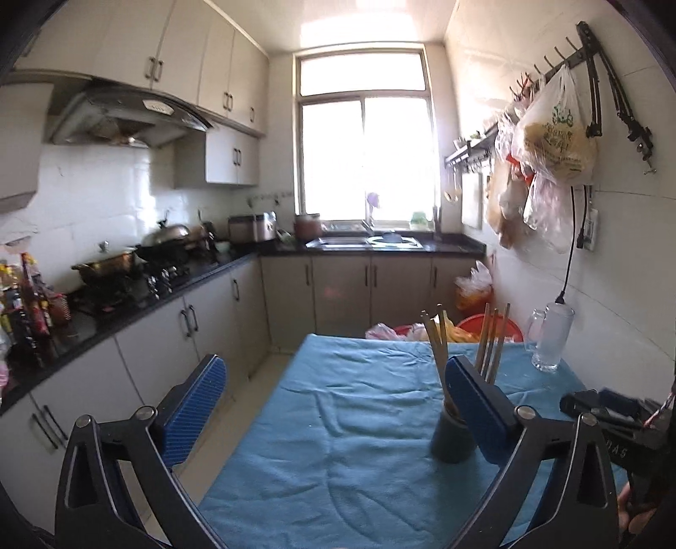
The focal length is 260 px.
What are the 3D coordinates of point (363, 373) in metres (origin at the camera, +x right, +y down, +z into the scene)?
(0.058, 0.197, 0.530)

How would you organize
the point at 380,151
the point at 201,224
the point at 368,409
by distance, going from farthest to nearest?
the point at 380,151 > the point at 201,224 > the point at 368,409

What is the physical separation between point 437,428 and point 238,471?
11.69 inches

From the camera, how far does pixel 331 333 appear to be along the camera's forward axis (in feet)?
5.730

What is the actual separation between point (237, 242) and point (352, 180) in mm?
1063

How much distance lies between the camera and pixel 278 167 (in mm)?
2007

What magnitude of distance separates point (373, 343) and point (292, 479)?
16.40 inches

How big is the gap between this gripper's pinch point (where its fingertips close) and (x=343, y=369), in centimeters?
44.3

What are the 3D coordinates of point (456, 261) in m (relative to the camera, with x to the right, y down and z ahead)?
(0.718, -0.118, 1.434)

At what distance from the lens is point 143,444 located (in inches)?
1.88

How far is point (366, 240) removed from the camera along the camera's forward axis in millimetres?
1810

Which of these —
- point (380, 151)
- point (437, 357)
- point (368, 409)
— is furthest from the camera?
point (380, 151)

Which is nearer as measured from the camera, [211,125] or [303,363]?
[303,363]

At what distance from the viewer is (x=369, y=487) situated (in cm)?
26.7

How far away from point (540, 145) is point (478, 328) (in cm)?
76.5

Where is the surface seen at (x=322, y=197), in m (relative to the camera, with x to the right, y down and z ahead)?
(-0.117, -0.716, 2.136)

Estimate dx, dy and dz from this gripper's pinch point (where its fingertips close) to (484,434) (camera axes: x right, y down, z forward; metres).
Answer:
(0.052, 0.019, -0.062)

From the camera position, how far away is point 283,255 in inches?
64.59

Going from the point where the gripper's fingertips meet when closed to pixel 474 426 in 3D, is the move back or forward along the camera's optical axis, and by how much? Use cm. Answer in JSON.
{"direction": "back", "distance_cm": 5.4}

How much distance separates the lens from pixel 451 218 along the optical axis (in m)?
1.807

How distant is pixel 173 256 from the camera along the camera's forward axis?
1.146m

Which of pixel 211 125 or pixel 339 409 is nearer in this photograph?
pixel 339 409

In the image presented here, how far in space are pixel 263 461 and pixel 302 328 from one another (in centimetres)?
147.9

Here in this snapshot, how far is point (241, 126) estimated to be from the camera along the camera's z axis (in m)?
1.562

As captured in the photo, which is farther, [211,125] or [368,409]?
[211,125]

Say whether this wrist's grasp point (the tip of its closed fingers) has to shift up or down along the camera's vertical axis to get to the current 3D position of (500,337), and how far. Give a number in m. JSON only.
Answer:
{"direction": "down", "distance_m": 0.044}

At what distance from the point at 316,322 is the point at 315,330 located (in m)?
0.068
